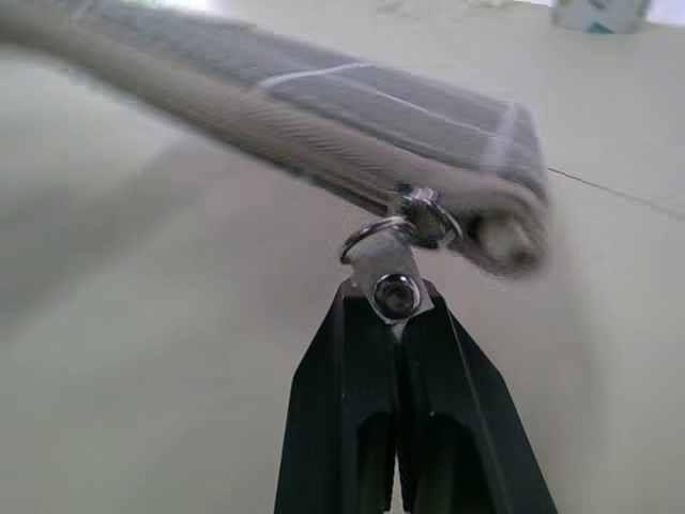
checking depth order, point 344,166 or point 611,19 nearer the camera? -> point 344,166
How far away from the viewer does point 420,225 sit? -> 0.081 m
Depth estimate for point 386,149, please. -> 0.081 m
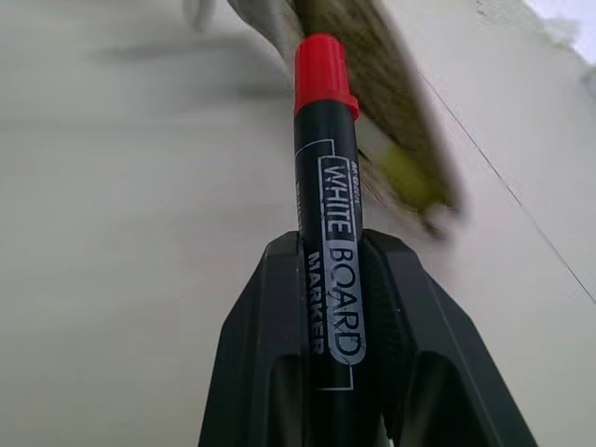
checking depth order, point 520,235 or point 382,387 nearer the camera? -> point 382,387
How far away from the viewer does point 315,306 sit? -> 0.074 m
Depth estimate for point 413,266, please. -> 0.070 m
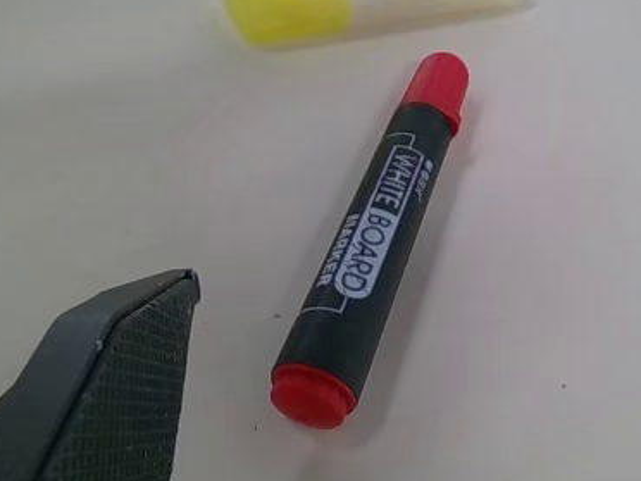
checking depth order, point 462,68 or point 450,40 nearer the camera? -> point 462,68
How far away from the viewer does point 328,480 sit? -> 0.130 m
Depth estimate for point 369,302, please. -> 0.135 m
